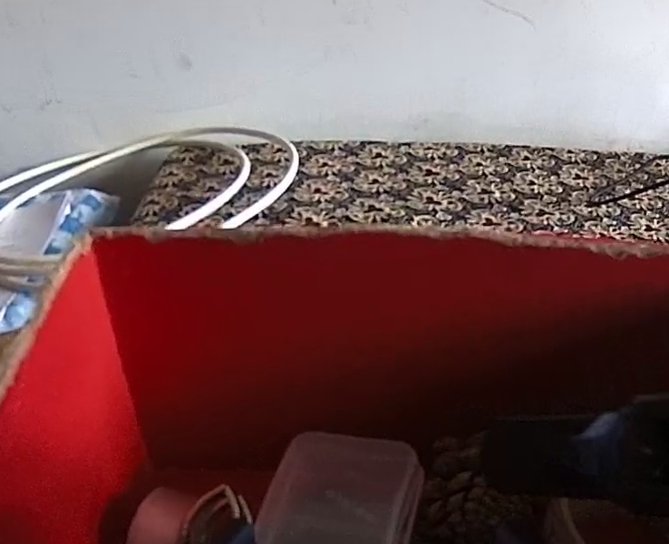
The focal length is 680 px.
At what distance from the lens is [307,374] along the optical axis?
264 millimetres

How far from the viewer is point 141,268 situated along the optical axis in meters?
0.240

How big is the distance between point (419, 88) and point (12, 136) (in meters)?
0.402

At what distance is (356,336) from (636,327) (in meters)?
0.110

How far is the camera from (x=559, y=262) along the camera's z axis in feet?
0.763

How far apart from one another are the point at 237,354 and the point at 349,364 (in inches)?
1.74

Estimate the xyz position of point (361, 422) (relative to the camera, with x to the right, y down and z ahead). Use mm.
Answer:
(11, 62, 276)

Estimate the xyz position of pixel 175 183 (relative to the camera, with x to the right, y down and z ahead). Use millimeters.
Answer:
(-133, -76, 553)

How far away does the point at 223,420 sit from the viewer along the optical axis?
0.279 m

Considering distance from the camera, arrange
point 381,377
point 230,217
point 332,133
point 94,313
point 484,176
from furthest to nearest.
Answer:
1. point 332,133
2. point 484,176
3. point 230,217
4. point 381,377
5. point 94,313

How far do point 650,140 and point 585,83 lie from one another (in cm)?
9.4

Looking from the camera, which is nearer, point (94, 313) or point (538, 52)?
point (94, 313)

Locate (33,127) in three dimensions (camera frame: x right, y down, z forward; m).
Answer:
(-0.300, -0.151, 0.618)

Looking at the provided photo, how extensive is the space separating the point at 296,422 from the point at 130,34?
44.4cm

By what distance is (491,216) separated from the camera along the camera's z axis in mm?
498

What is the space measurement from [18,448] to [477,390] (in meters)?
0.175

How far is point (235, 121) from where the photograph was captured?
2.036 ft

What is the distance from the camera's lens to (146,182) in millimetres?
583

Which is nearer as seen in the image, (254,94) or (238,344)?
(238,344)

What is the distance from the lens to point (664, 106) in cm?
59.2

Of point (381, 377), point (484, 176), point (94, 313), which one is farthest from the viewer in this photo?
point (484, 176)

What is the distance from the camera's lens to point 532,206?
0.516m

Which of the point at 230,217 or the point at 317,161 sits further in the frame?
the point at 317,161
